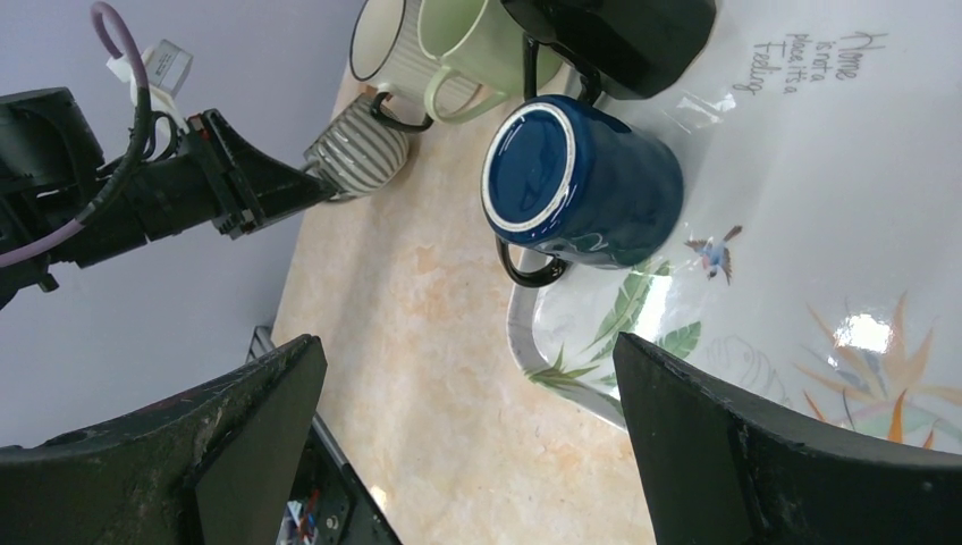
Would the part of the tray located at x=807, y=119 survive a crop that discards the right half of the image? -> no
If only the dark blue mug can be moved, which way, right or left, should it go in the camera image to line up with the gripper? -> left
